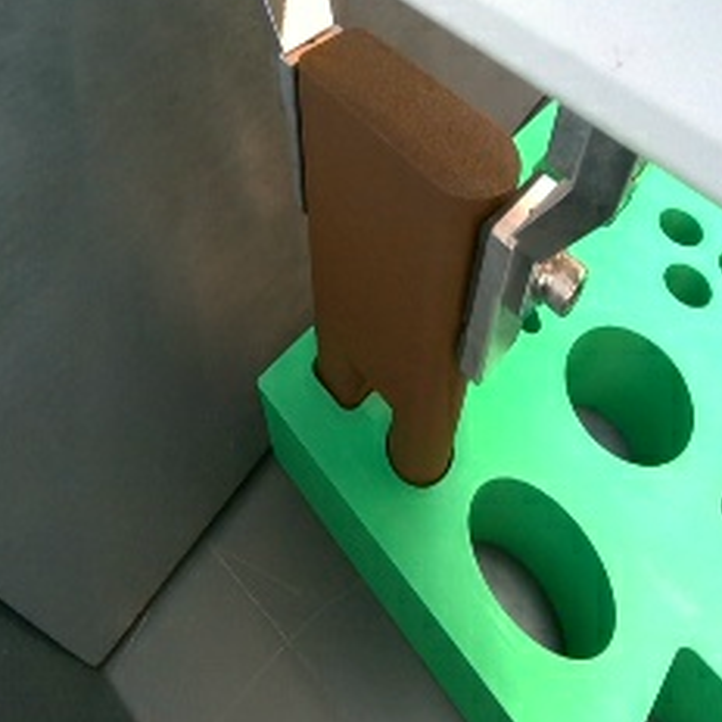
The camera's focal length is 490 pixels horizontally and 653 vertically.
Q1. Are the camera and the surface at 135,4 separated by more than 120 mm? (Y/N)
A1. Y

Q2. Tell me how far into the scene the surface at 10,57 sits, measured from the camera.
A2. The range from the camera to the surface at 10,57 is 177 mm.

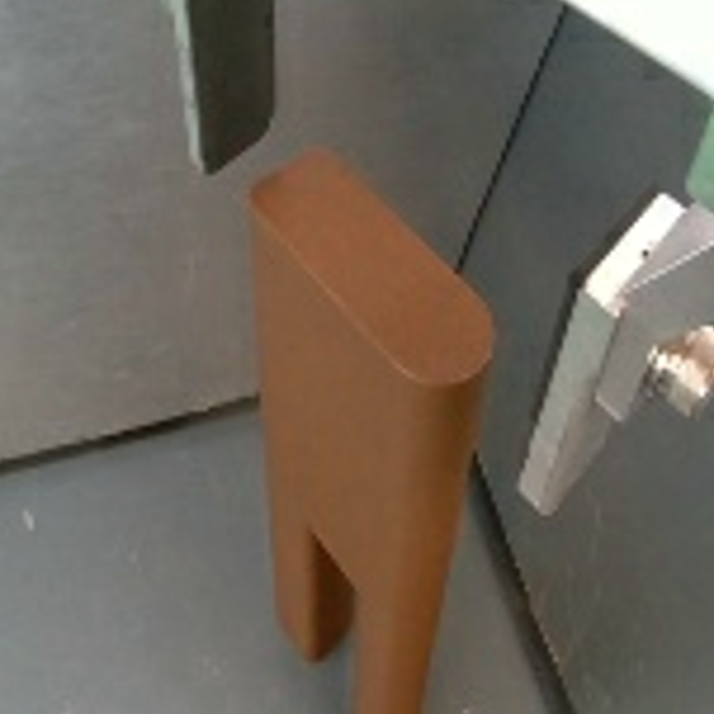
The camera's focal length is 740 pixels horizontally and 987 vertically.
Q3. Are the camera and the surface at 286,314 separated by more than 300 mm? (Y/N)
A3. N

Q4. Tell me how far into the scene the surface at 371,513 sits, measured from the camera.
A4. The range from the camera to the surface at 371,513 is 178 mm.

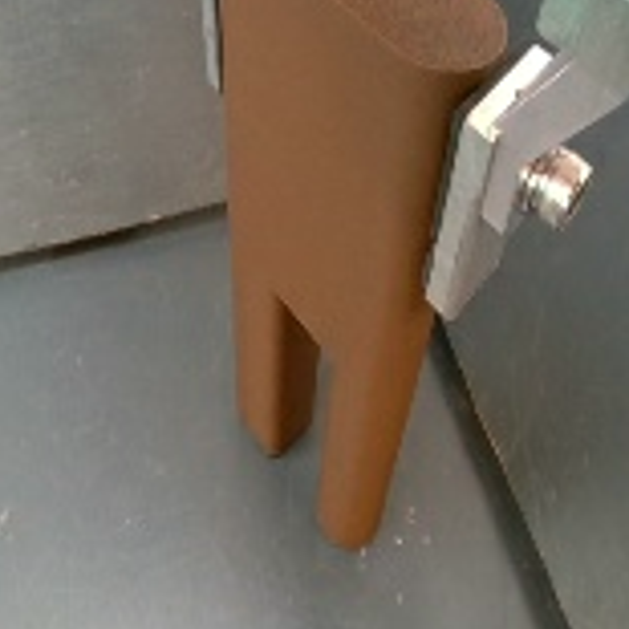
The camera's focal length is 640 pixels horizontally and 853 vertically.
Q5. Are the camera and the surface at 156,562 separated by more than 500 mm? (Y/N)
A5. N

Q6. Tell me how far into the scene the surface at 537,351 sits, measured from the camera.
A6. The range from the camera to the surface at 537,351 is 229 mm.

